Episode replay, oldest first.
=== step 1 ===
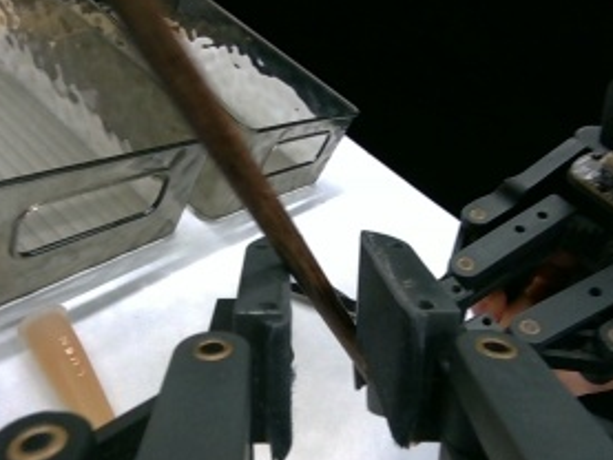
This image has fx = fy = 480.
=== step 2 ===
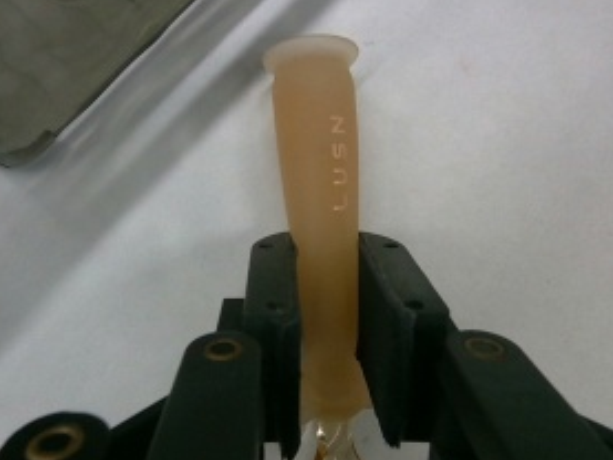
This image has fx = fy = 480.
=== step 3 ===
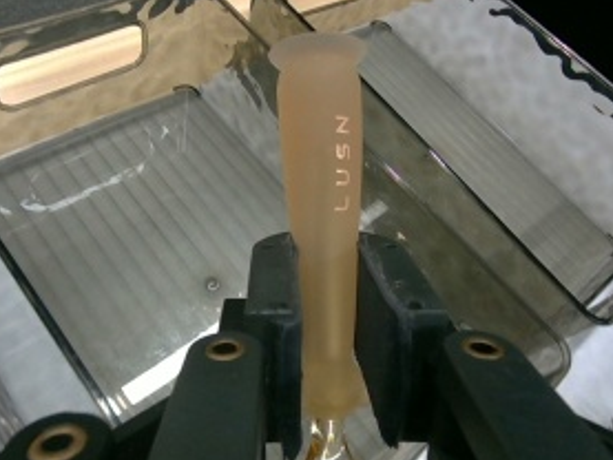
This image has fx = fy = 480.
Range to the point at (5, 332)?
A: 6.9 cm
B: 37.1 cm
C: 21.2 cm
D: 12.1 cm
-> C
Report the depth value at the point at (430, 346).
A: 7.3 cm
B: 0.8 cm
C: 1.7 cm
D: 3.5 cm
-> A
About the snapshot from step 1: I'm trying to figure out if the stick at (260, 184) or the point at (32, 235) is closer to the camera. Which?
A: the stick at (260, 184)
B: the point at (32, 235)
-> A
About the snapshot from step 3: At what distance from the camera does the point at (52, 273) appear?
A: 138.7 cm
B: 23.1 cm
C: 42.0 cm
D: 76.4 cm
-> B
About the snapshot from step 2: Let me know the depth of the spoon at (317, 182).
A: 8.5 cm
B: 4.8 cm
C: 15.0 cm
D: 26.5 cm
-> A
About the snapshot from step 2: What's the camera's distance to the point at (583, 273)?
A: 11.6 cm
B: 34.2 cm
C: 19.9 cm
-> A
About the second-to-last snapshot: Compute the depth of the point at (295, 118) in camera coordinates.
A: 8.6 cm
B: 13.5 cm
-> A
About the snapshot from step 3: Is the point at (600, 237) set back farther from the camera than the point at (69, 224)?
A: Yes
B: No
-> A
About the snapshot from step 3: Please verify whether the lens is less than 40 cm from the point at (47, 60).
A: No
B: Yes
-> B
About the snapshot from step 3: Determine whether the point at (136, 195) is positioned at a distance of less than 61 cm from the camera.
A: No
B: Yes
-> B
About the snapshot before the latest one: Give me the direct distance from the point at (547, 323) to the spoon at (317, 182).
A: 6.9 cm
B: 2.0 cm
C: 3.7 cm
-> A
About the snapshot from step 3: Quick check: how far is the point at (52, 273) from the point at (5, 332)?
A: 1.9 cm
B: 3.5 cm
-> B
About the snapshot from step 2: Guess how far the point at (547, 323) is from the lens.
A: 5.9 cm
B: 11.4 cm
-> B
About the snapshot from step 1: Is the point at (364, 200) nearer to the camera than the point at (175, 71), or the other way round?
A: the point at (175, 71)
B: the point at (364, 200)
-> A
